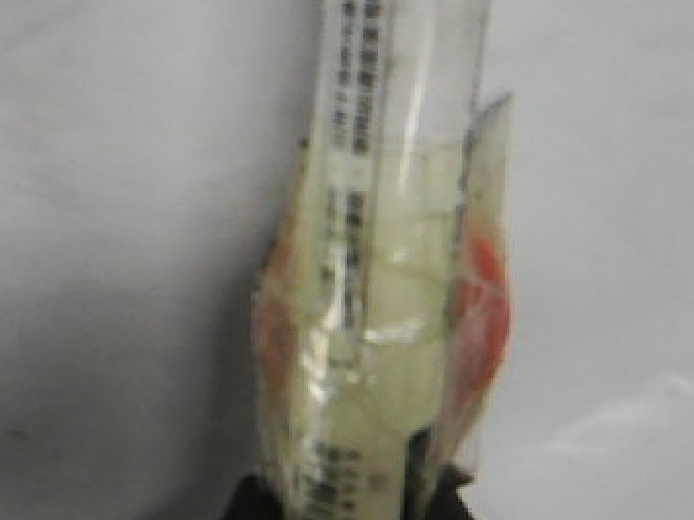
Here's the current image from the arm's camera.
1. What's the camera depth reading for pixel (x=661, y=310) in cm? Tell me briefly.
That's 14.1 centimetres.
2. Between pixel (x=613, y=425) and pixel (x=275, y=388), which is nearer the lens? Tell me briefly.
Pixel (x=275, y=388) is in front.
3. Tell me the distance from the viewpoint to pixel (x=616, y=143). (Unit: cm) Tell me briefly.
Pixel (x=616, y=143) sits about 12.5 centimetres away.
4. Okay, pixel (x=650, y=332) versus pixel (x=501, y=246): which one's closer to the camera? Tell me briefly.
Pixel (x=501, y=246) is nearer.
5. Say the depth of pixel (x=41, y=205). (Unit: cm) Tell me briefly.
I'd estimate 10.7 centimetres.
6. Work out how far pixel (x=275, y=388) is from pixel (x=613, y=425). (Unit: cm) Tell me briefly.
Roughly 7.2 centimetres in a straight line.
